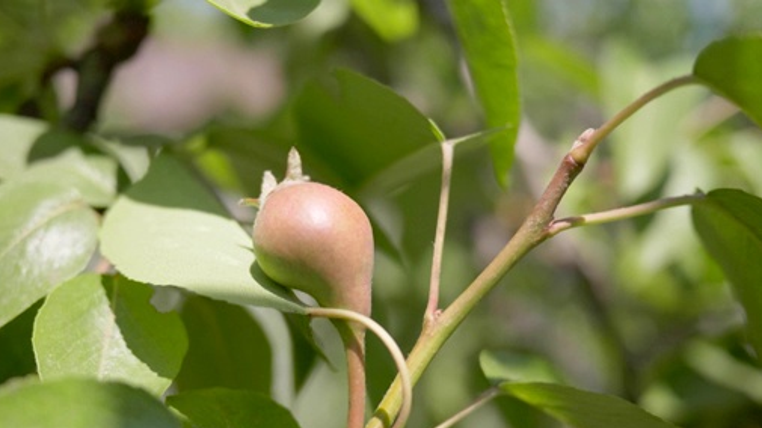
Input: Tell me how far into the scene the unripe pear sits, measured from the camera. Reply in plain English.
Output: The camera sees the unripe pear at a depth of 0.275m.
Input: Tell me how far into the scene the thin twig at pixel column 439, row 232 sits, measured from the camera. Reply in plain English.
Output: The camera sees the thin twig at pixel column 439, row 232 at a depth of 0.300m.
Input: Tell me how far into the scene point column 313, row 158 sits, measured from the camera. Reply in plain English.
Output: The camera sees point column 313, row 158 at a depth of 0.360m.
